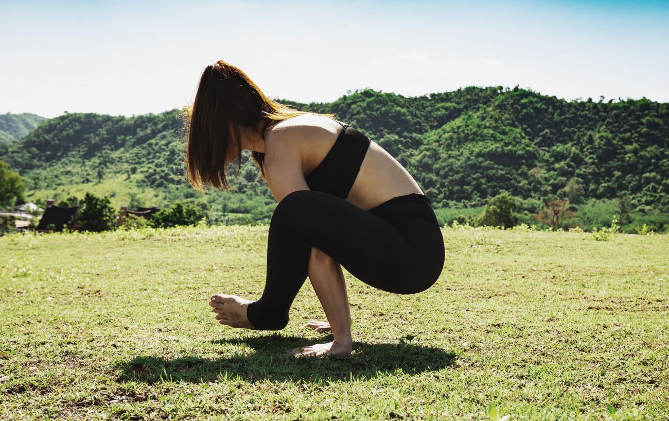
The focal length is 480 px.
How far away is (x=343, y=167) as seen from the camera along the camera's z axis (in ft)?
7.88

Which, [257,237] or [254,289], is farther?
[257,237]

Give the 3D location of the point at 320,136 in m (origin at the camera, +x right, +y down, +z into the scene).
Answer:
(-0.07, -0.36, 2.33)

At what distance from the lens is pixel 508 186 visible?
52.8 meters

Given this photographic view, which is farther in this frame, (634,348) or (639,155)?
(639,155)

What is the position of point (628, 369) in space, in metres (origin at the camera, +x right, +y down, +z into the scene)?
(1.40, 0.76, 2.28)

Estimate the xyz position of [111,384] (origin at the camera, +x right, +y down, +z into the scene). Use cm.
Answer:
(-91, 71, 195)

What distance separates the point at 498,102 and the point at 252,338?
70.6 meters

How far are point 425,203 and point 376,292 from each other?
6.06 ft

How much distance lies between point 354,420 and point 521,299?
8.69 feet

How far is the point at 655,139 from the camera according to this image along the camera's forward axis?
56875 mm

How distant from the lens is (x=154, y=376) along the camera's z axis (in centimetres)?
203

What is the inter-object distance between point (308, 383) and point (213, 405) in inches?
15.6

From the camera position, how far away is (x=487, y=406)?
1.80m

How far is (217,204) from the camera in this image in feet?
197

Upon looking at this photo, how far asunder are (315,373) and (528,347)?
1261 millimetres

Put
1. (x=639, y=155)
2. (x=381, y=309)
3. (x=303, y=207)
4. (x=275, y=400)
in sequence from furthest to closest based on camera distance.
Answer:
(x=639, y=155) > (x=381, y=309) > (x=303, y=207) > (x=275, y=400)

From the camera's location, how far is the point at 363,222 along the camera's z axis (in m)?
2.17

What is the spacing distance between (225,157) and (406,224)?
1017 millimetres

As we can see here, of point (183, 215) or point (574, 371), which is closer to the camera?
point (574, 371)

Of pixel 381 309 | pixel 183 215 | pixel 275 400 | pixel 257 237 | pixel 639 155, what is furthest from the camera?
pixel 639 155

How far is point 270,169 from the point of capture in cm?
228

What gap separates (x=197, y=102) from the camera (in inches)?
99.3
